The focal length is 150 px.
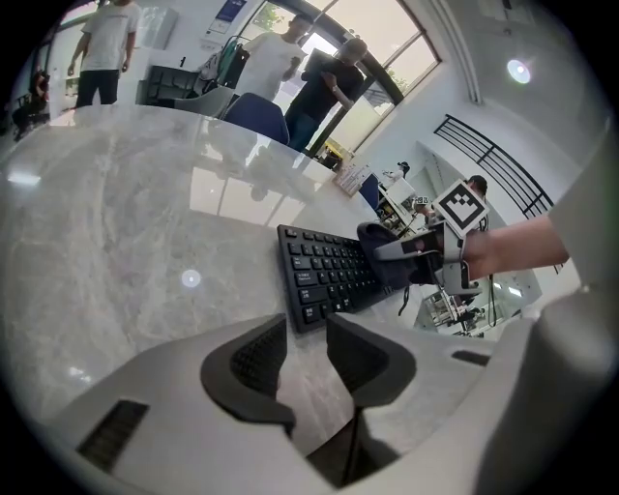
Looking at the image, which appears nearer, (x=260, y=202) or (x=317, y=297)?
(x=317, y=297)

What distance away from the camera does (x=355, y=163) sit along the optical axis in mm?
495

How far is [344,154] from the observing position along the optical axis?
327.6 cm

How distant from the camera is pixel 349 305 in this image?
17.7 cm

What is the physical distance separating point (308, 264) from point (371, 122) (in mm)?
4439

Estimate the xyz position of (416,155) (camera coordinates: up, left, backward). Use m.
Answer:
(2.740, -3.339, -3.448)

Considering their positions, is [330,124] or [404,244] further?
[330,124]

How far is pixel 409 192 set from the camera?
1.34 m

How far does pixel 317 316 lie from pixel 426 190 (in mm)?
6890

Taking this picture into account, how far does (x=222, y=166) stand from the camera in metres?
0.22

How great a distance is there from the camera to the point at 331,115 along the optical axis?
265.4 cm

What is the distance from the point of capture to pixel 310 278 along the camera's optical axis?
162 mm

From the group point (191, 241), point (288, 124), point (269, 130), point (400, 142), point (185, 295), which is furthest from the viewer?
point (400, 142)

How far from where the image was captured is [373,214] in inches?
24.47

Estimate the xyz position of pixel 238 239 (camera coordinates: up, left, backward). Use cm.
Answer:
(0.6, 7.9, -15.9)

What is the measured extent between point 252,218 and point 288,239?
0.200ft

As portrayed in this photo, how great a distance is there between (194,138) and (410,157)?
17.299ft

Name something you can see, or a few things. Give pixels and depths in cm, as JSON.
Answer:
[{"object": "cloth", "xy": [381, 265], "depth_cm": 24.1}]
